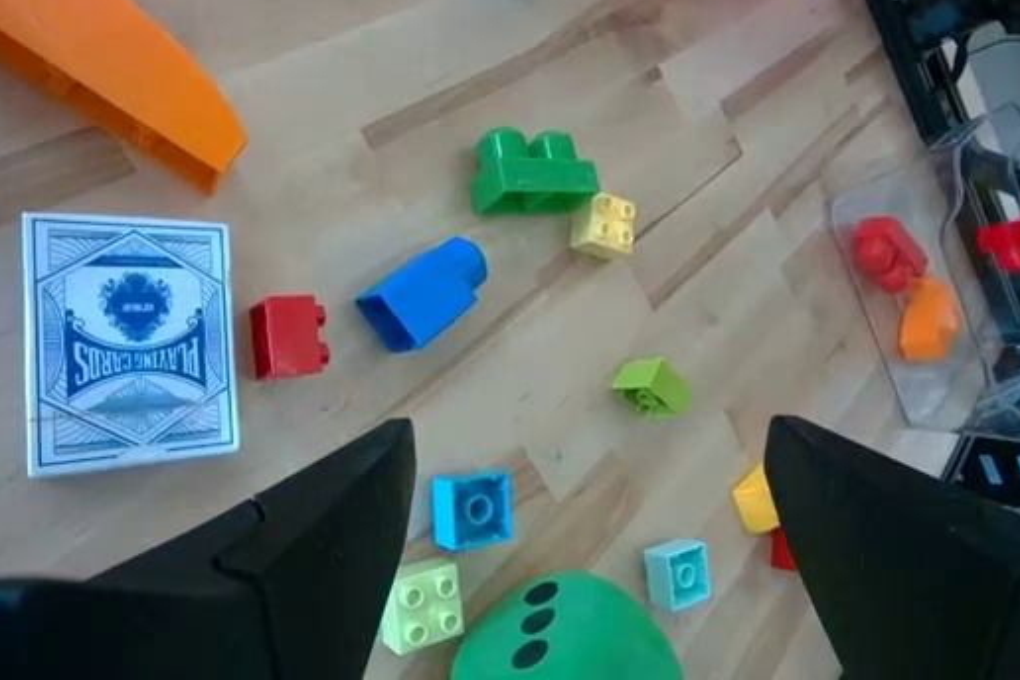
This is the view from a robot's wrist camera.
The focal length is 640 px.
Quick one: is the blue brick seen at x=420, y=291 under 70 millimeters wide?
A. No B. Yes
B.
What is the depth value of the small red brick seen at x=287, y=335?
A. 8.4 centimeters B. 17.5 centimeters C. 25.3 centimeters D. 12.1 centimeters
C.
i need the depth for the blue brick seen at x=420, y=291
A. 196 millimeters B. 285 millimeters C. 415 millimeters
B.
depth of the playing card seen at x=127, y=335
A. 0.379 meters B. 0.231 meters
B.
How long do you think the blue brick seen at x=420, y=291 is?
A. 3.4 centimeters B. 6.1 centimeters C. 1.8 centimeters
B.
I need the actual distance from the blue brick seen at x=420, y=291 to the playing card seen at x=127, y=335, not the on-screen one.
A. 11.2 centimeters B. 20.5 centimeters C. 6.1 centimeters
A.
